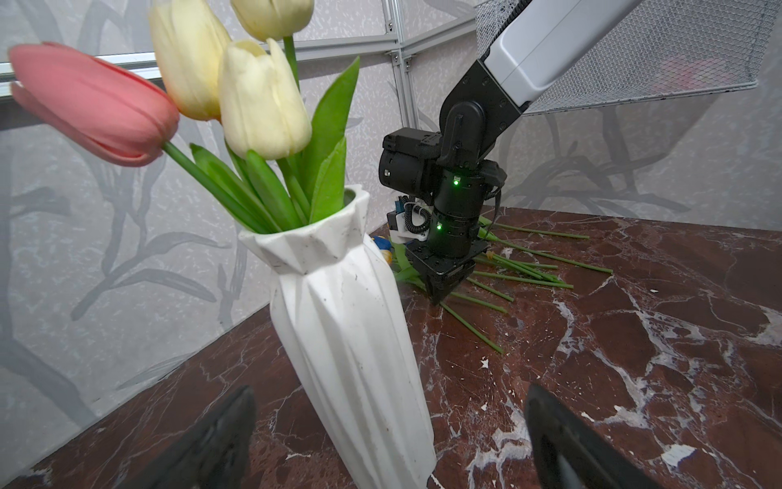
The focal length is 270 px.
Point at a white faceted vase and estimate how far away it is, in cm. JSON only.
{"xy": [338, 316], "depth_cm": 14.4}
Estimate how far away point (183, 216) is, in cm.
45.5
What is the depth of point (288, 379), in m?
0.37
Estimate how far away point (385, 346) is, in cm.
16.6
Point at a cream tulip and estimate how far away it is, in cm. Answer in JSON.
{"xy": [267, 126], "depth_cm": 11.0}
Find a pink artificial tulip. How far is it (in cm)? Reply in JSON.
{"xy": [99, 104], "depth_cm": 9.9}
